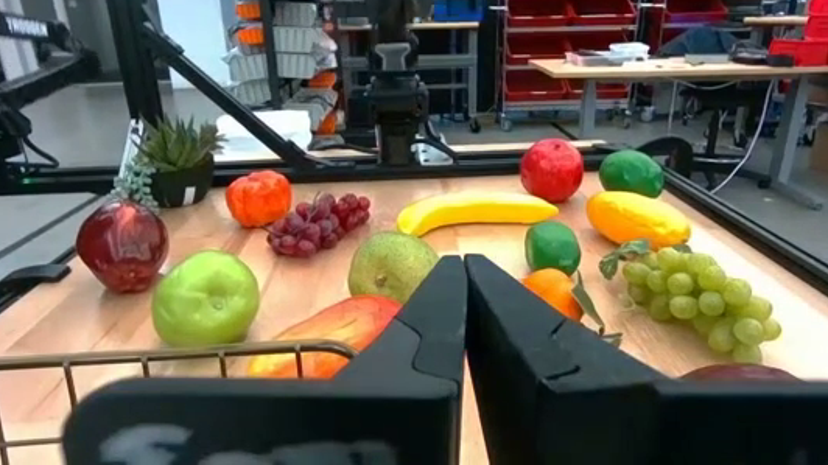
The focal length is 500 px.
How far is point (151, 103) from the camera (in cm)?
71.1
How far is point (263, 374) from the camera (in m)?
0.283
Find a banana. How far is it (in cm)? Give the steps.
Position in the image: (466, 207)
Opposite edges: (398, 218), (545, 202)
Size in pixels = sqrt((545 - 398)^2 + (218 - 202)^2) = 148 px
Real size ≈ 17.2 cm
Distance from the camera = focal length * real size / size in pixels = 500 * 17.2 / 148 = 58.1 cm
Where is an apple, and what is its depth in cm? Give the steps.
Position in the image: (207, 294)
Opposite edges: (153, 298), (259, 298)
Size in pixels = 259 - 153 = 106 px
Real size ≈ 7.3 cm
Distance from the camera = focal length * real size / size in pixels = 500 * 7.3 / 106 = 34.4 cm
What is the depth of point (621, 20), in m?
4.230
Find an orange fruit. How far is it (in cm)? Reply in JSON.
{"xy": [550, 283], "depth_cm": 38.1}
